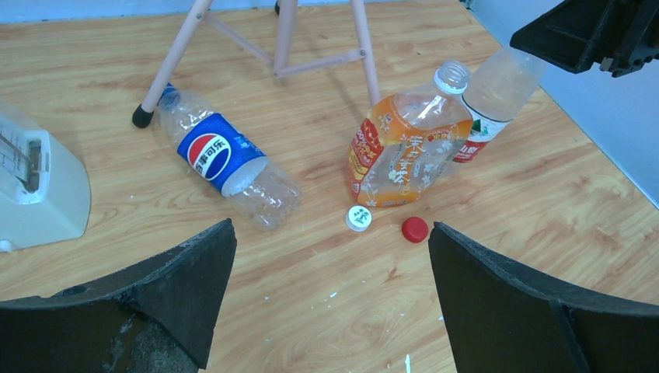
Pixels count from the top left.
From the camera's view, which side of the orange bottle @ (413,134) should you push, right or left, to slide it toward the Pepsi bottle @ (216,149)? right
From the camera's point of view, which way should the gripper move to get away from the Pepsi bottle @ (216,149), left or right? right
